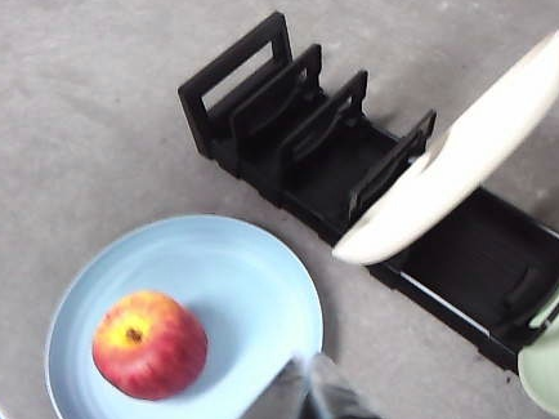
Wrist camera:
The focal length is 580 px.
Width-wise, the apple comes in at 7.2 cm.
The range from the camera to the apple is 36.6 cm.
